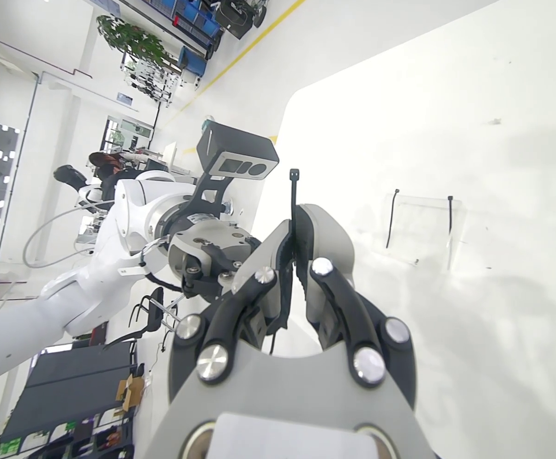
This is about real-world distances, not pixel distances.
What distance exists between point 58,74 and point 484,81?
7.741 m

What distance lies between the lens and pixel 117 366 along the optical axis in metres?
3.921

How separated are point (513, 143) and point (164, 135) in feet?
22.137

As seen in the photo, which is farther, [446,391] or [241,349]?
[446,391]

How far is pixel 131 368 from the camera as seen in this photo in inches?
157.42

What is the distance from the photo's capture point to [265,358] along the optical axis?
63mm

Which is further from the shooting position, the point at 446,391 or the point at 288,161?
the point at 288,161

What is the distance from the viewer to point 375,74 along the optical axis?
1.287ft

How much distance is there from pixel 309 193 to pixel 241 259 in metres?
0.331

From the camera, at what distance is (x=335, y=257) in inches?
3.92

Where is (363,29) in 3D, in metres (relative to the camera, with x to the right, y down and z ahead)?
(0.574, -1.346, 1.266)

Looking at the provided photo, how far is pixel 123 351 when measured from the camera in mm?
4133

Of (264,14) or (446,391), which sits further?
(264,14)

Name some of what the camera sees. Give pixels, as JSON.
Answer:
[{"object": "black zip tie", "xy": [294, 195]}]

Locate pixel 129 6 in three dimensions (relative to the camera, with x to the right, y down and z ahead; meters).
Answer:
(-2.500, -3.770, 3.435)

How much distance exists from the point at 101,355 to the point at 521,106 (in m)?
5.474

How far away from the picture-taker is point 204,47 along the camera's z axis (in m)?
4.037

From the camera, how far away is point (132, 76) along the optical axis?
4.978 metres
